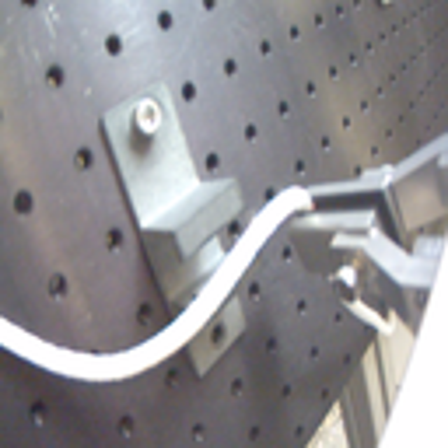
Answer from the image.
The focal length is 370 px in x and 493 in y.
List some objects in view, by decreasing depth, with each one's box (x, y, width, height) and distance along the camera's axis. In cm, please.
silver metal screw: [133, 98, 28, 38], 13.0 cm
gray metal bracket: [102, 84, 143, 290], 12.3 cm

